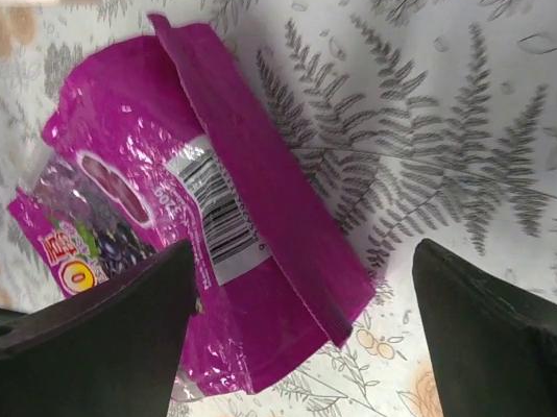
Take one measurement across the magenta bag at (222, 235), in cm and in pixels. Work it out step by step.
True span: about 12.6 cm
Edges: (109, 47), (299, 363)
Apparent span = sqrt((299 - 109)^2 + (363 - 47)^2) = 369 px
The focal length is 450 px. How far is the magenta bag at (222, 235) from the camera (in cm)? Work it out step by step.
Depth = focal length * true span / apparent span = 450 * 12.6 / 369 = 15.4 cm
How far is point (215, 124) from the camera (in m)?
0.151
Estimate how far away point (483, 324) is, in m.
0.090
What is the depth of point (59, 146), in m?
0.174
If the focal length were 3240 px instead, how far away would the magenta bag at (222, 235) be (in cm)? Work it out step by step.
Depth = focal length * true span / apparent span = 3240 * 12.6 / 369 = 110.6 cm
